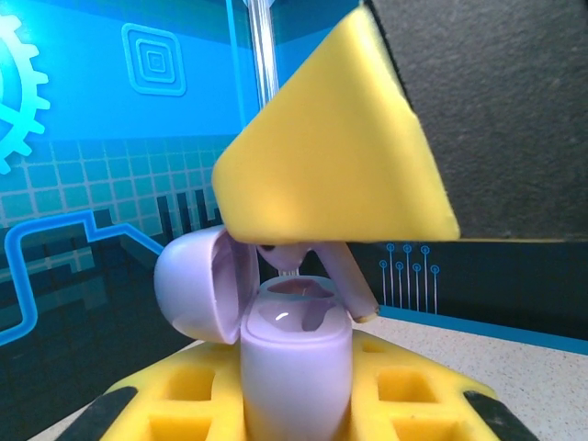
Say how far the earbud at (x=352, y=283) is from the open case at (x=294, y=358).
Answer:
~0.023 meters
Looking at this photo, what's the depth of the open case at (x=294, y=358)?
Answer:
~0.055 meters
How far off is the earbud at (x=352, y=283) from whoever took this picture?
Answer:
~0.073 meters
For the spot at (x=572, y=309) and the spot at (x=180, y=395), which is farther from the camera?
Answer:
the spot at (x=572, y=309)
Quick one: depth of the spot at (x=159, y=20)?
Answer:
~0.640 meters
